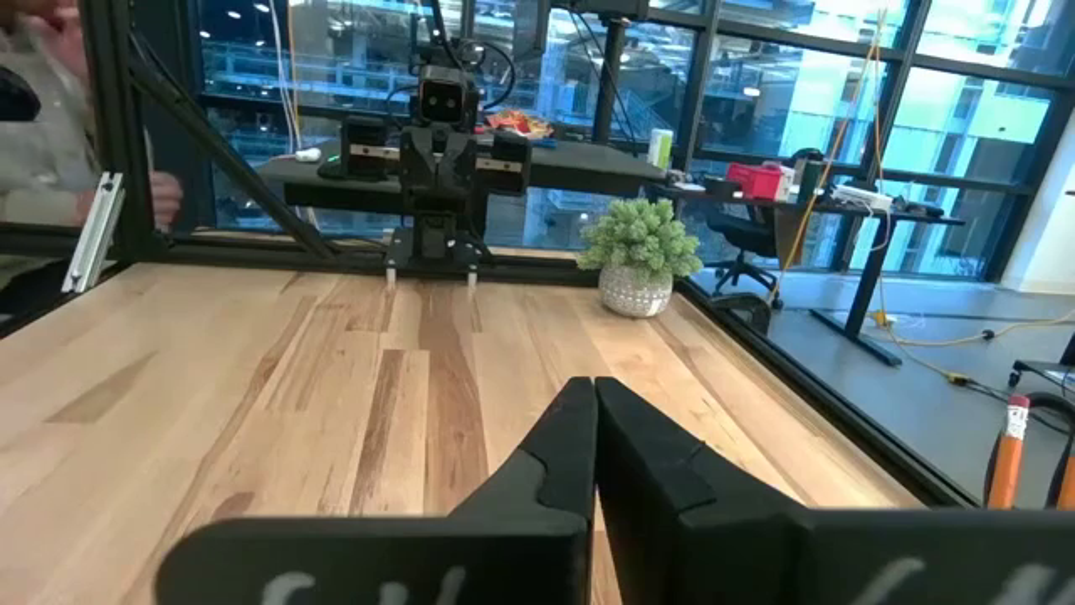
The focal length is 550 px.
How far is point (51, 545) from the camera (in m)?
0.276
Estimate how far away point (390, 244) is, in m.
0.749
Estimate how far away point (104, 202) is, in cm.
60.2
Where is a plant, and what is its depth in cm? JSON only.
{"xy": [635, 237], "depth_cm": 63.1}
